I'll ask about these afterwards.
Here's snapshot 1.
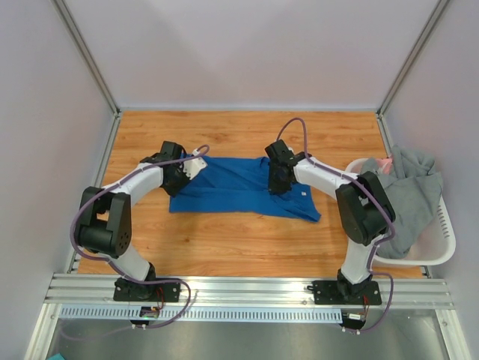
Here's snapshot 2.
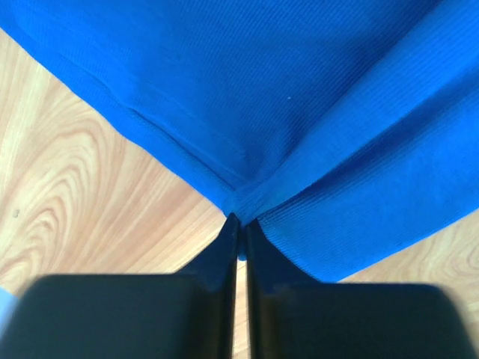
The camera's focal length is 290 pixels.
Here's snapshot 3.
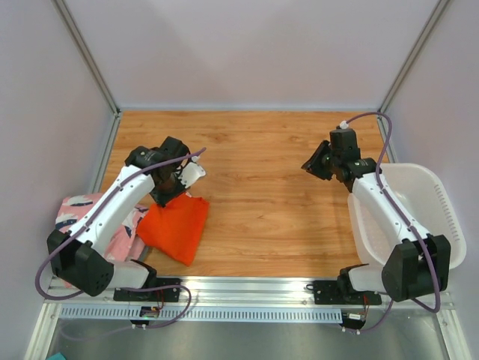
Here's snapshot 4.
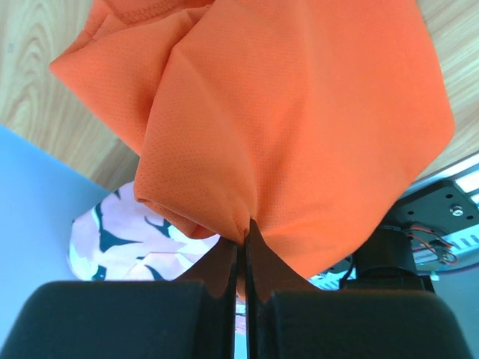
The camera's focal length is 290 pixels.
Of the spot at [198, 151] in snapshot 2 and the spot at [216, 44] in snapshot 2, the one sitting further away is the spot at [198, 151] in snapshot 2.
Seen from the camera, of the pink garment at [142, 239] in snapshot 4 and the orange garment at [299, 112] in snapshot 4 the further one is the pink garment.
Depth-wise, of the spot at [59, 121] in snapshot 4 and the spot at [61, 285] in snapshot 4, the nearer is the spot at [61, 285] in snapshot 4.
